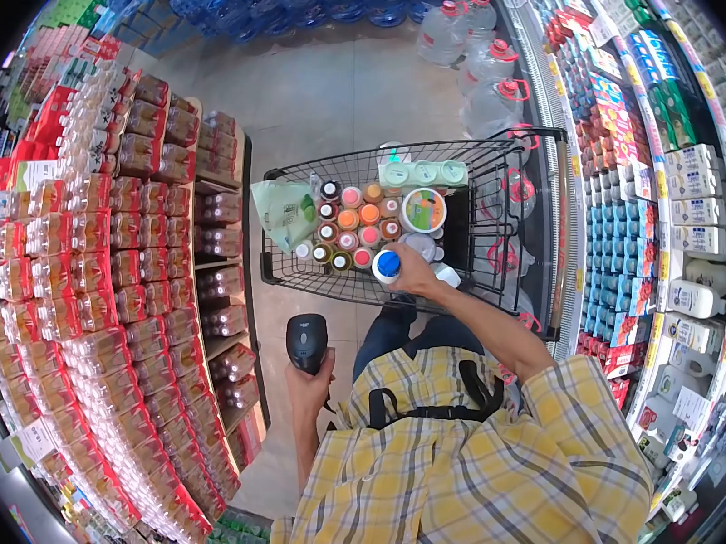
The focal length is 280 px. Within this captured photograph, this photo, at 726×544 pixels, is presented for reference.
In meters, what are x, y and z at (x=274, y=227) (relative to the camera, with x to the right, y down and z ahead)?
(-0.240, -0.123, 0.727)

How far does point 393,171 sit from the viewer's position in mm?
676

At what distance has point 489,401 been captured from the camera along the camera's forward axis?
1.295 feet

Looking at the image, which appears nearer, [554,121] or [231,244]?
[554,121]

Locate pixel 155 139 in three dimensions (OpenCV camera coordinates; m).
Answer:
(-0.726, -0.469, 0.688)

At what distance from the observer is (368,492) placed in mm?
230

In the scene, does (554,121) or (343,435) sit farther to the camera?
(554,121)

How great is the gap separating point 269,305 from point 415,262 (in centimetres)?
109.1

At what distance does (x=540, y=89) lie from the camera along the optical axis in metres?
0.879

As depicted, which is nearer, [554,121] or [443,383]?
[443,383]

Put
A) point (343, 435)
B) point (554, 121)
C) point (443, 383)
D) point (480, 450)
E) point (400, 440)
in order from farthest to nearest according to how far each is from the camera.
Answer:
point (554, 121)
point (443, 383)
point (343, 435)
point (400, 440)
point (480, 450)

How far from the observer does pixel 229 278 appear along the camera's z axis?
1.225 metres

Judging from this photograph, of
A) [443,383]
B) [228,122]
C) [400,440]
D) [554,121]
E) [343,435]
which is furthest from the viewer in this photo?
[228,122]

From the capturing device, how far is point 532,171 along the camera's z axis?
991 millimetres

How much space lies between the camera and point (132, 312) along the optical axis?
25.22 inches

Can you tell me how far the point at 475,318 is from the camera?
43.2cm

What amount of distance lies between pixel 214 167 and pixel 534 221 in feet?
4.820

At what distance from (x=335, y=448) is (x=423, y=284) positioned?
1.104 feet

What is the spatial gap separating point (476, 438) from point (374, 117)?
1467 millimetres

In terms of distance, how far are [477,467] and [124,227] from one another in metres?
1.014

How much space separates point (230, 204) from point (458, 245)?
1056mm

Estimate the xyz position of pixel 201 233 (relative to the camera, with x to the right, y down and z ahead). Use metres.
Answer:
(-0.783, -0.192, 1.182)

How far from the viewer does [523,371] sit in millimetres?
331
